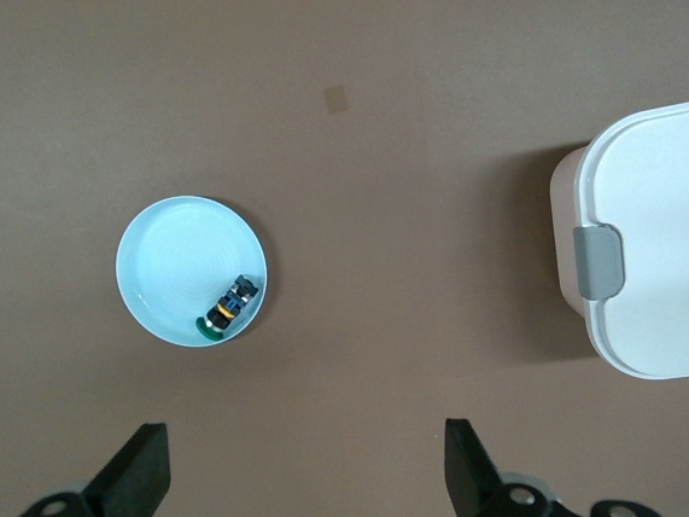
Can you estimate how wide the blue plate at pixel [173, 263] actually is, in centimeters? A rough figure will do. Probably around 19 cm.
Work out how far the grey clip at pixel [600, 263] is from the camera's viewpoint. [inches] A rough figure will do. I'd say 16 in.
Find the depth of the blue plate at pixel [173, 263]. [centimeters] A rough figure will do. Around 58 cm.
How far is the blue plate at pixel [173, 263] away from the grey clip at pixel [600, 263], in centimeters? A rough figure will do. ~47 cm
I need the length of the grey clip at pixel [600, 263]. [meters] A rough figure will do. I'd guess 0.06 m.
